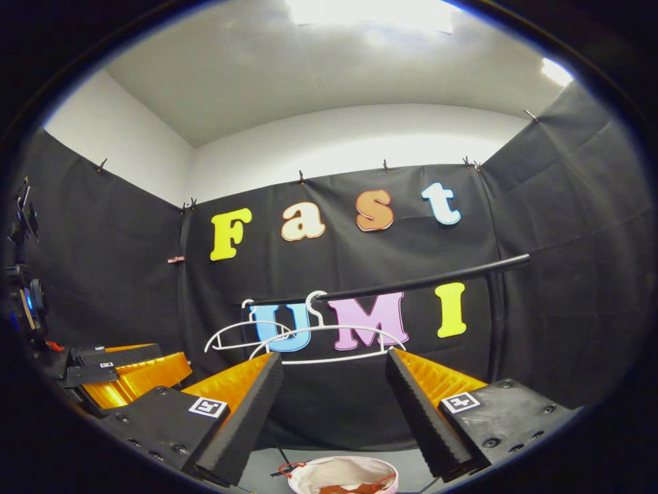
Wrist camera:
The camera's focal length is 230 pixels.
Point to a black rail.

(411, 285)

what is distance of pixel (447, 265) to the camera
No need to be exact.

roughly 0.96m

